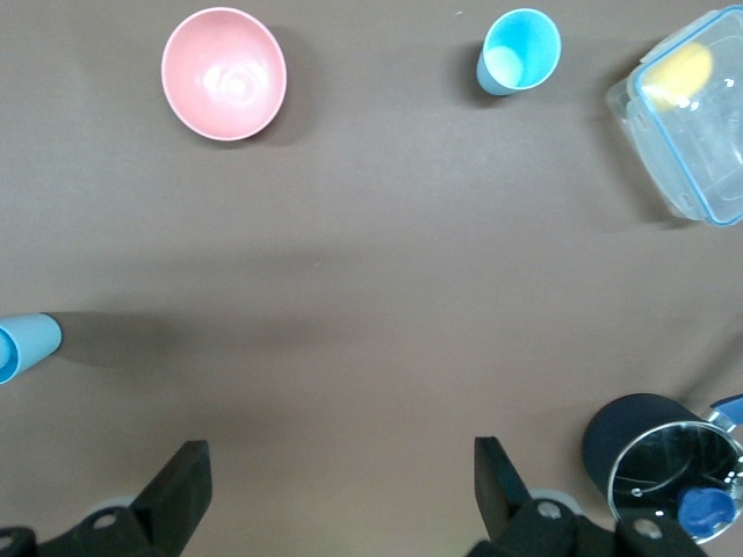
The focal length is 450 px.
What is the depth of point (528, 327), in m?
0.588
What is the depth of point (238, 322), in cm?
58.8
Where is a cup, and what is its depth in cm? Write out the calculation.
Pixel: (523, 46)
Endpoints: (484, 43), (557, 65)
Span in the image = √((557 − 484)² + (65 − 43)²) = 76 px
Actual span ≈ 8.5 cm
Distance from the camera = focal length × actual span ÷ span in the image = 450 × 8.5 ÷ 76 = 50.3 cm
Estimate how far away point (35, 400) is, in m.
0.612
